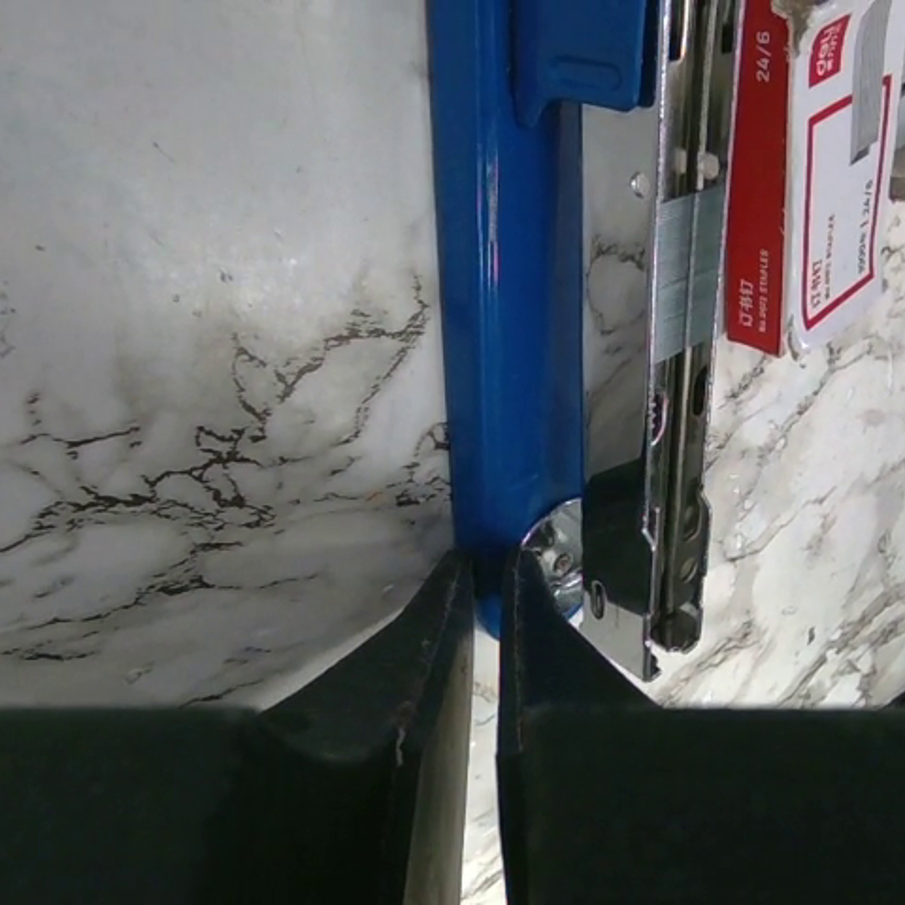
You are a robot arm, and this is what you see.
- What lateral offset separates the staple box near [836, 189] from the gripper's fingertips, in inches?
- right 2.6 inches
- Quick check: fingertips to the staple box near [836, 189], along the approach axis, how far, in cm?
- 5.9 centimeters
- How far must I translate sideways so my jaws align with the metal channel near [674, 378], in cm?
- right 2.9 centimeters
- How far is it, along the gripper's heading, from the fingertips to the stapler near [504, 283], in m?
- 0.017 meters
